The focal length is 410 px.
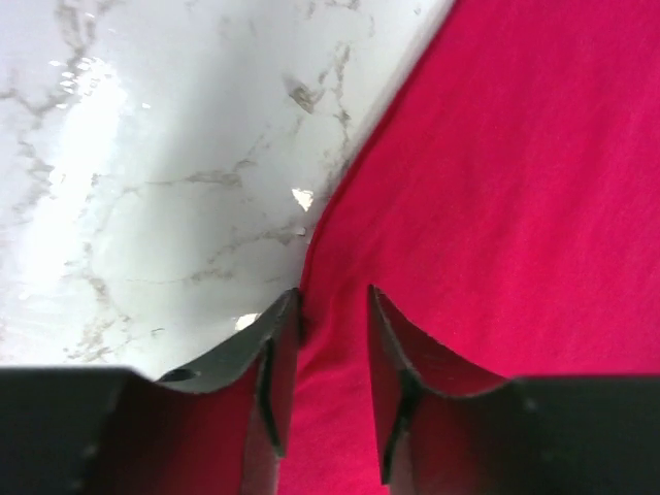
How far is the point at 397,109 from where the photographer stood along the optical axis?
5.50 inches

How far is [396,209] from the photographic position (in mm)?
153

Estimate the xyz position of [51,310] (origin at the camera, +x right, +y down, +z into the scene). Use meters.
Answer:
(-0.089, 0.019, 0.125)

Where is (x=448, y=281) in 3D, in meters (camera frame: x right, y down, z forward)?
(0.048, 0.014, 0.173)

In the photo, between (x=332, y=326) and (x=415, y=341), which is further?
(x=332, y=326)

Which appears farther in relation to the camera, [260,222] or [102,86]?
[260,222]

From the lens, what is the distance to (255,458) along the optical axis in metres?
0.06

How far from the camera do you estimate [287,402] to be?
0.10 metres

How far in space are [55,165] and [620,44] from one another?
20.6 cm

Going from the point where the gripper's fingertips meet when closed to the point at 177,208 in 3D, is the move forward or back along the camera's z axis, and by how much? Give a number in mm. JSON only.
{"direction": "back", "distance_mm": 22}

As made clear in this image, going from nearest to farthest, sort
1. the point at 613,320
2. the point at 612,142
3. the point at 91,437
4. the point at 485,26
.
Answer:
the point at 91,437 < the point at 485,26 < the point at 612,142 < the point at 613,320

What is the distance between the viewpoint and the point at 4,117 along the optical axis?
104 millimetres

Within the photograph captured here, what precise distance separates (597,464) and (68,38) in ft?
0.44

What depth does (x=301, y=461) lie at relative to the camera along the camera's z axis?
18.0 cm

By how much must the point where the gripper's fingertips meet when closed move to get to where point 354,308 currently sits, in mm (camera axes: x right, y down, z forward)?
(9, 5, 11)

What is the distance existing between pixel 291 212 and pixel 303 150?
2.2 cm

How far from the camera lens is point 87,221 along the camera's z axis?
120 mm

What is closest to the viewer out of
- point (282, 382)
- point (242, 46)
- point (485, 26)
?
point (282, 382)

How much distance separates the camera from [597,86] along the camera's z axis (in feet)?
0.53

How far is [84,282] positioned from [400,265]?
111 mm

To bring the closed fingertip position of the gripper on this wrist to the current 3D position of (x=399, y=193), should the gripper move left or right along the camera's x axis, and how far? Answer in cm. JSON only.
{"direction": "right", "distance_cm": 2.5}

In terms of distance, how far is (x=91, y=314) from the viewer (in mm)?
130

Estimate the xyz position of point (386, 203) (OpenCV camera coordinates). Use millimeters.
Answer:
(19, -17, 150)

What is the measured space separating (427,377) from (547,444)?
0.139ft

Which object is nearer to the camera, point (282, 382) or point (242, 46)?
point (282, 382)

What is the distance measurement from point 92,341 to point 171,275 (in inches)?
1.35

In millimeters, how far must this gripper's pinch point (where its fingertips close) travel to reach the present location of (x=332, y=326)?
16
